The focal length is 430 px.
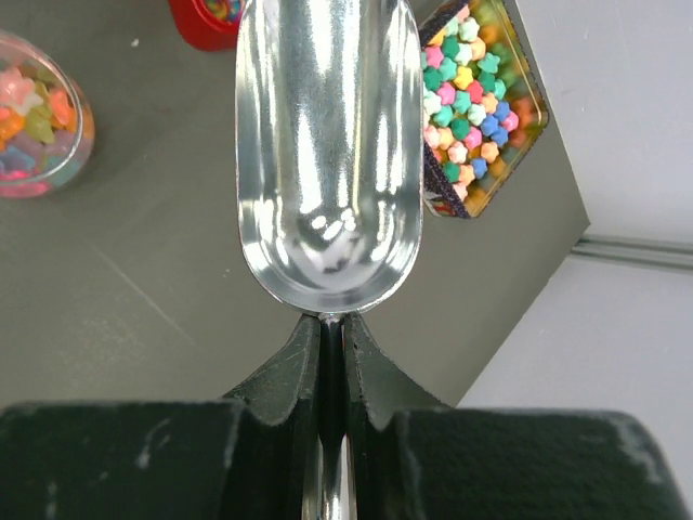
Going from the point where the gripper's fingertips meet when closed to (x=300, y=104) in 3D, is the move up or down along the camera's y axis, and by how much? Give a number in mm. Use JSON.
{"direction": "up", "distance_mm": 66}

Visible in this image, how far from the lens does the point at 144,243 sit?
0.32 metres

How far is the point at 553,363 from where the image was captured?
568mm

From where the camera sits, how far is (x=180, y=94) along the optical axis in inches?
12.66

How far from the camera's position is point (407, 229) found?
134 mm

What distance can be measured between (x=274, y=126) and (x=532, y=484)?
0.12 metres

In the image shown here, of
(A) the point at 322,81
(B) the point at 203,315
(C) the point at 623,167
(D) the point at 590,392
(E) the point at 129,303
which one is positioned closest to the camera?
(A) the point at 322,81

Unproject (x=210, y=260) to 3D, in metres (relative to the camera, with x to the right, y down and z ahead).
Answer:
(-0.113, -0.002, 0.352)

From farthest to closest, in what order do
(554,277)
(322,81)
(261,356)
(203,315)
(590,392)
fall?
1. (554,277)
2. (590,392)
3. (261,356)
4. (203,315)
5. (322,81)

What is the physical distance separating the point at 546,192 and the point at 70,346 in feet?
1.90

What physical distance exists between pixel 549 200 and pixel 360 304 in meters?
0.55

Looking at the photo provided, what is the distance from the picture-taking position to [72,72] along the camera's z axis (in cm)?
28.3

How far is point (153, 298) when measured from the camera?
332mm

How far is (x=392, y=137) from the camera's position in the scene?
129mm

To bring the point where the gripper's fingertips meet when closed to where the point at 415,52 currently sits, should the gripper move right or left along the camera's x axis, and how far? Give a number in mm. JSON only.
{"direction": "right", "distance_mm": 25}

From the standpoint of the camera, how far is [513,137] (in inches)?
19.93

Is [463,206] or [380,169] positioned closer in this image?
[380,169]

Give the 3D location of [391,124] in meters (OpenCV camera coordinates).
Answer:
(0.014, -0.042, 0.129)

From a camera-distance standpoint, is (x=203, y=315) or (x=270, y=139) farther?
(x=203, y=315)

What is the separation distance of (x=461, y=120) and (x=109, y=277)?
371 mm

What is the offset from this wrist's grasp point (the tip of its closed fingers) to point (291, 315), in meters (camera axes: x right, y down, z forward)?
(-0.048, 0.029, 0.252)

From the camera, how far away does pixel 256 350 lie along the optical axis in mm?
386

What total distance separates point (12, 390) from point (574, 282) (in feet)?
2.25

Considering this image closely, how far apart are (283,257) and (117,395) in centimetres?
27.6

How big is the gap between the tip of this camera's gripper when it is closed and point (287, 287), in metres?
0.03

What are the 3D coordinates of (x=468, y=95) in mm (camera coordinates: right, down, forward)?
(132, -181, 456)

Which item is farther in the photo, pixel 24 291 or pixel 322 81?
pixel 24 291
